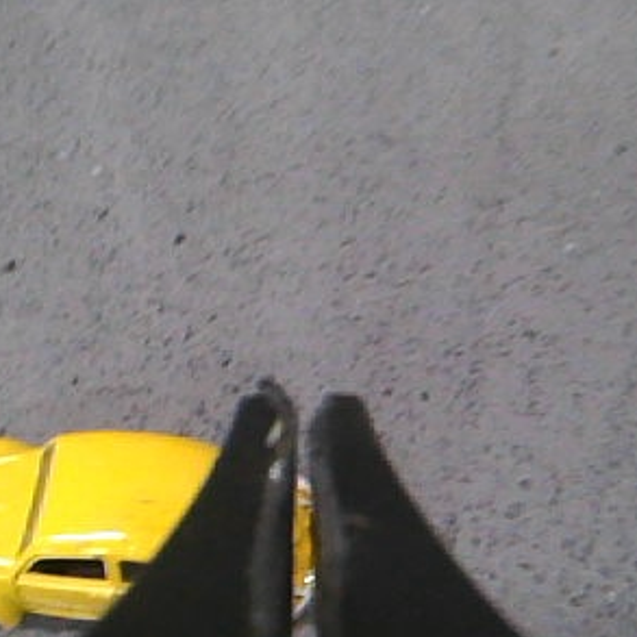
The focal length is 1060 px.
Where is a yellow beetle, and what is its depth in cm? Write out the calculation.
Pixel: (48, 529)
Edges: (56, 436), (68, 616)
Apparent size = sqrt((68 - 56)^2 + (616 - 436)^2) = 180 px
Real size: about 4.5 cm
Depth = focal length * real size / apparent size = 1060 * 4.5 / 180 = 26.5 cm
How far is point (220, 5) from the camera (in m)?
0.478
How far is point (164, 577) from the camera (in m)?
0.078
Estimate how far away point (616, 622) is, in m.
0.280
